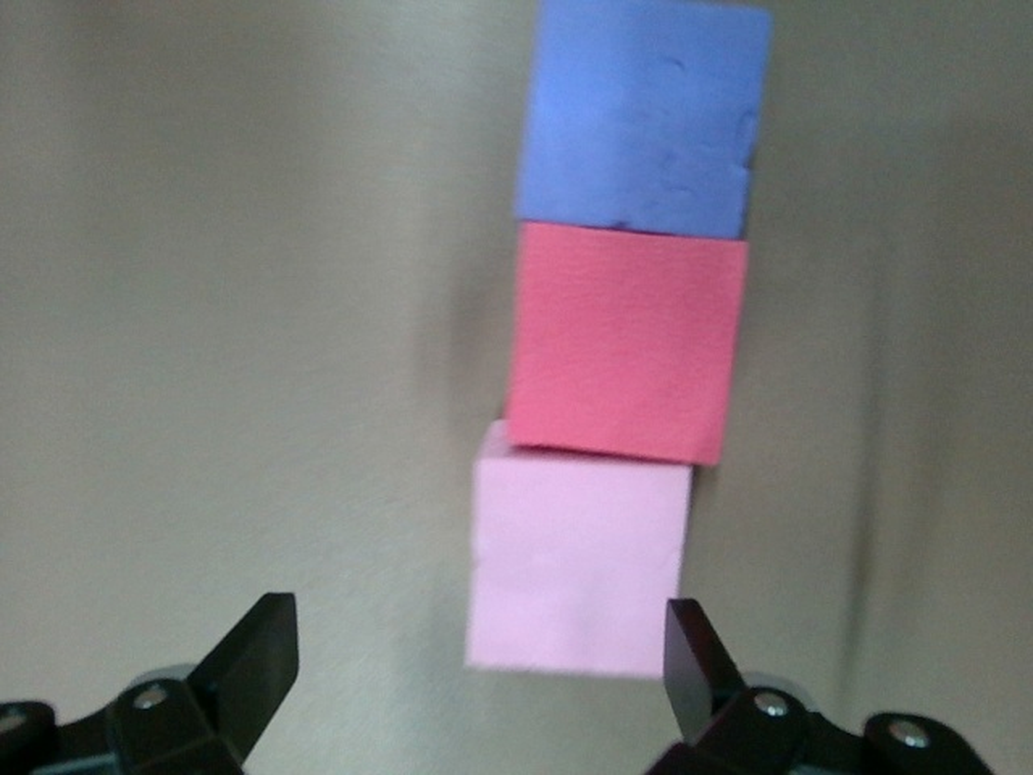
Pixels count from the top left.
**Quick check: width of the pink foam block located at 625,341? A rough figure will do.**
about 6cm

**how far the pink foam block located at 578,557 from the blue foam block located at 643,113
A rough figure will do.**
about 12cm

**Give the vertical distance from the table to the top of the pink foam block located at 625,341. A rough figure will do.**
about 6cm

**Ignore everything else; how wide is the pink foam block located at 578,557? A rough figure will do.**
about 6cm

